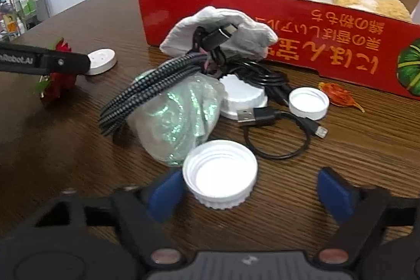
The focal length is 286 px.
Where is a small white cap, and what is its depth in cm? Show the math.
Position in the image: (308, 102)
Endpoints: (288, 97), (328, 108)
Size in pixels = sqrt((328 - 288)^2 + (108 - 97)^2) = 41 px
True size: about 3.1 cm
Distance = focal length * true size / size in pixels = 286 * 3.1 / 41 = 21.6 cm
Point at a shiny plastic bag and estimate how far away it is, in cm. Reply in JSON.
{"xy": [178, 124], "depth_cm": 15.9}
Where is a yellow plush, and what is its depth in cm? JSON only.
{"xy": [370, 3], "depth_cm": 26.6}
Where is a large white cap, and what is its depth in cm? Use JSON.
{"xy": [220, 173], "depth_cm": 15.3}
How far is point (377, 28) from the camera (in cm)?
20.3
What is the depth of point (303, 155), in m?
0.184
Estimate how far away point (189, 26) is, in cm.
19.6
